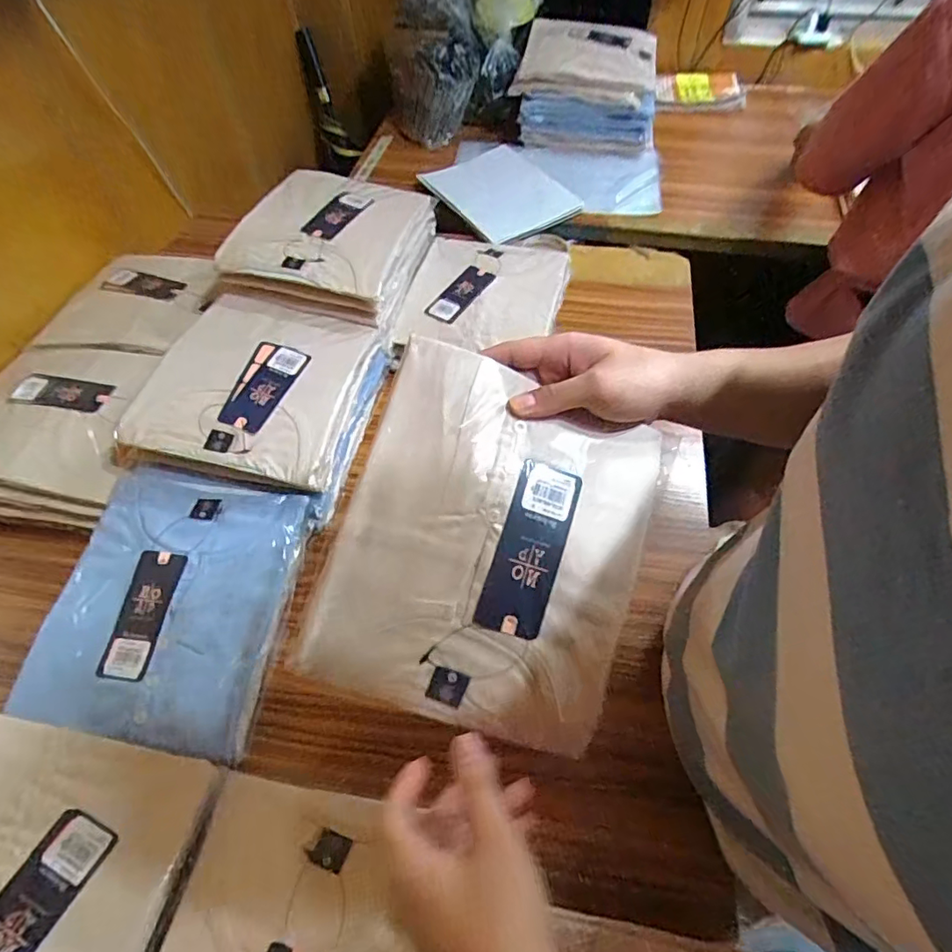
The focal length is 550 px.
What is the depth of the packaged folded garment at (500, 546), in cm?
38.8
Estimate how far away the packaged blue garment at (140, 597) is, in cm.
53.9
